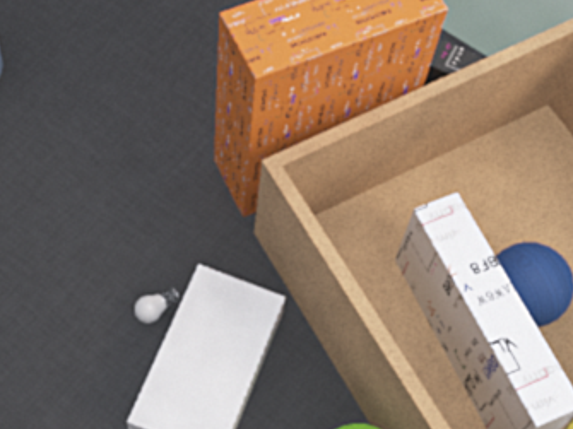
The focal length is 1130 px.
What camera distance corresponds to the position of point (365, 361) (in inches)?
31.90

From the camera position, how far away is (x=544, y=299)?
0.858 m

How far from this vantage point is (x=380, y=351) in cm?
77.0

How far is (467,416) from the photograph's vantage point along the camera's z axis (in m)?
0.872

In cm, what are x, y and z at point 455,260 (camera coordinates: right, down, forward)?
(12.2, 3.3, 82.9)

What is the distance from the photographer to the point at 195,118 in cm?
97.9

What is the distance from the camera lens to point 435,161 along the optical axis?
97.3 cm

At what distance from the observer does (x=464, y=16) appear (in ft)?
4.689

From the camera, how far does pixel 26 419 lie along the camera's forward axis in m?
0.846

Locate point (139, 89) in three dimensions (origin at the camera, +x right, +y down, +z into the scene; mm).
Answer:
(-130, -110, 988)

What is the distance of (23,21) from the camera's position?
1.013m

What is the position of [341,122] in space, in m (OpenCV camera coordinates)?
(0.042, -0.071, 0.869)
